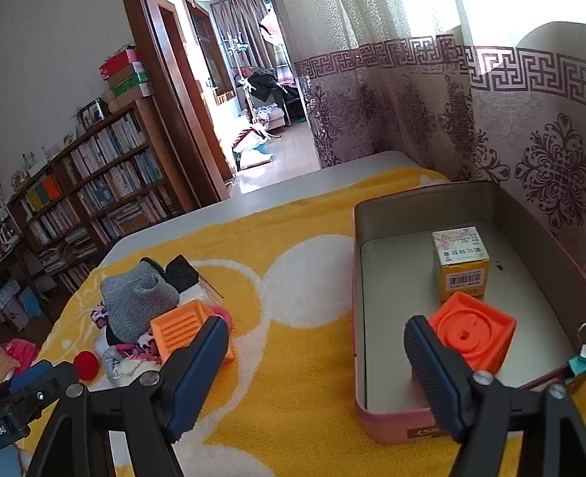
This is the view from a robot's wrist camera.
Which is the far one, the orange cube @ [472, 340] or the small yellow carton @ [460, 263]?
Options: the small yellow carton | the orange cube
the small yellow carton
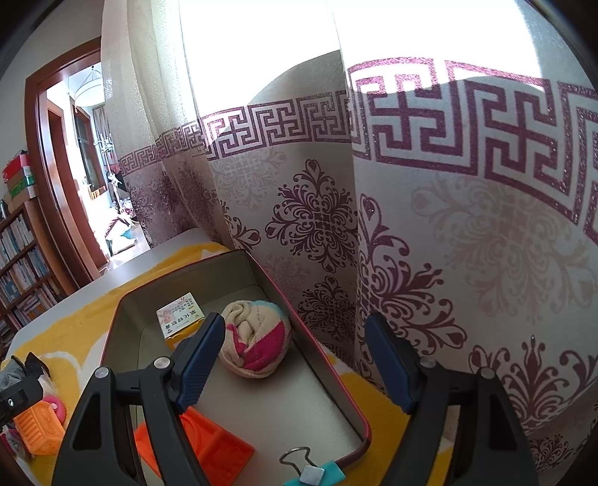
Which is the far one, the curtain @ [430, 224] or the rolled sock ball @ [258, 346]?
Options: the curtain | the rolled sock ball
the rolled sock ball
